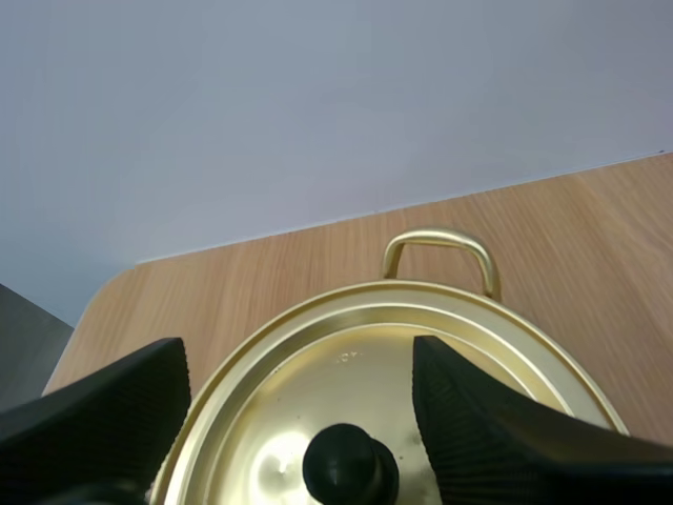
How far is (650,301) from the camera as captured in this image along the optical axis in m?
0.224

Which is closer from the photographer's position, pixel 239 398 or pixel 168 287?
pixel 239 398

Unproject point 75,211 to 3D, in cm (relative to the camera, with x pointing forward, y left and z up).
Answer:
(33.1, 21.9, 3.2)

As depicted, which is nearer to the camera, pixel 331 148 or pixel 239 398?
pixel 239 398

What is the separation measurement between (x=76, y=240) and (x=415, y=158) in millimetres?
299

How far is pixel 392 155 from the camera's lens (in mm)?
295

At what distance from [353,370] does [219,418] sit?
5.9 centimetres

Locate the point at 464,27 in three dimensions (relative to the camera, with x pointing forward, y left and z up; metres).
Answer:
(0.229, -0.068, 0.127)

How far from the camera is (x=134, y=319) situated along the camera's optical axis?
34.1 cm

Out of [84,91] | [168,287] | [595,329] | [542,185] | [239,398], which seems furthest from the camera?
[168,287]

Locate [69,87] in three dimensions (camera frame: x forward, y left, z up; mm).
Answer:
(251, 170, 102)

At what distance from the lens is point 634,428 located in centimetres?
18.9

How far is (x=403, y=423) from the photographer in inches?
5.97

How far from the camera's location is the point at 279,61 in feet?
0.794

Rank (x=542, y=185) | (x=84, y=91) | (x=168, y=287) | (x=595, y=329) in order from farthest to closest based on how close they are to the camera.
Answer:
(x=168, y=287) → (x=542, y=185) → (x=84, y=91) → (x=595, y=329)

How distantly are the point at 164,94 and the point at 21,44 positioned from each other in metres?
0.077

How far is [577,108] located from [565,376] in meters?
0.205

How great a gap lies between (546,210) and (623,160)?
0.076 meters

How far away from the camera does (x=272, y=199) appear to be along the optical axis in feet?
1.068

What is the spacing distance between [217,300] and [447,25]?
25.0cm

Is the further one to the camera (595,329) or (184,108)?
(184,108)

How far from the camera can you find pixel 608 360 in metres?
0.211

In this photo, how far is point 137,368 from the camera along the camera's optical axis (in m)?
0.090
